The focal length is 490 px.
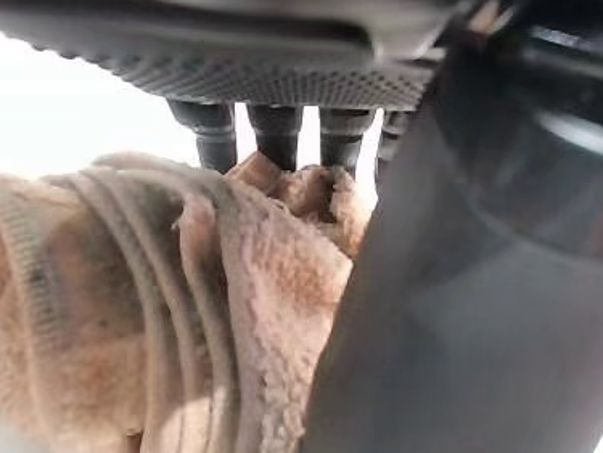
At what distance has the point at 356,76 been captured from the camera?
65 millimetres

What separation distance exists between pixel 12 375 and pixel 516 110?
93 millimetres

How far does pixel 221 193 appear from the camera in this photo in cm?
9.3

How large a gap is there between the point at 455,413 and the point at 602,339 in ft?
0.056

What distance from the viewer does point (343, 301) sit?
2.70 inches

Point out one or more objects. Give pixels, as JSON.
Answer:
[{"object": "crumpled cloth", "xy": [113, 323]}]

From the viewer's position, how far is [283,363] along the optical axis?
83 millimetres

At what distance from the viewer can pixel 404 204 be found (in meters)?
0.057

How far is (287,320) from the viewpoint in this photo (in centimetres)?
8.7

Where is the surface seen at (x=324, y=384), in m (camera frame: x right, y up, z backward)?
(0.003, -0.022, -0.067)

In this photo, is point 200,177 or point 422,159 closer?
point 422,159

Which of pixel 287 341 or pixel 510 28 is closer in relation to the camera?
pixel 510 28

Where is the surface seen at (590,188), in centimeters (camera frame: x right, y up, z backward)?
(2.7, 0.4, -4.6)

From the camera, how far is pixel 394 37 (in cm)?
5.4

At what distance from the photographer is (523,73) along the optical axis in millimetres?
48

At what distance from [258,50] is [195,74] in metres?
0.013

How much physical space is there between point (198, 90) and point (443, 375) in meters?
0.052

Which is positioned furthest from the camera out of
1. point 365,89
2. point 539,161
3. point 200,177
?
point 200,177
